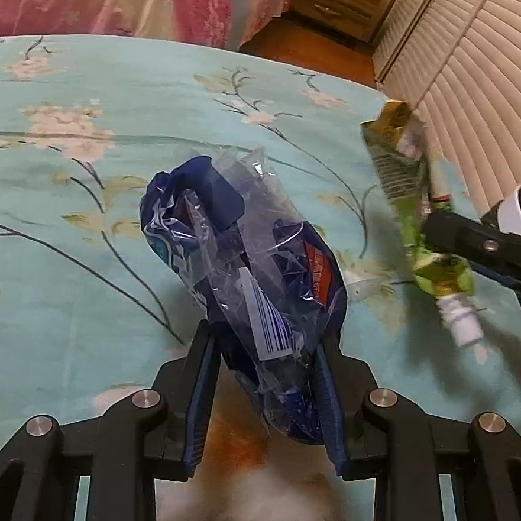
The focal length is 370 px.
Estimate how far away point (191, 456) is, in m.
0.065
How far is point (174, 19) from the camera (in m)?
0.564
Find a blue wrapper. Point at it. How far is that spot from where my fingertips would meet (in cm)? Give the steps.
Where the fingertips would meet: pixel (259, 334), depth ≈ 13.1 cm
Blue wrapper: pixel (264, 277), depth ≈ 10.3 cm
Forward = object depth − fingertip depth = 10.3 − 13.1 = -2.8 cm
Right of the fingertips ≈ 0.1 cm
Down from the fingertips ≈ -2.4 cm
Total distance = √(forward² + right² + down²) = √((-2.8)² + 0.1² + (-2.4)²) = 3.7 cm
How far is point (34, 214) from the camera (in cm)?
15.0
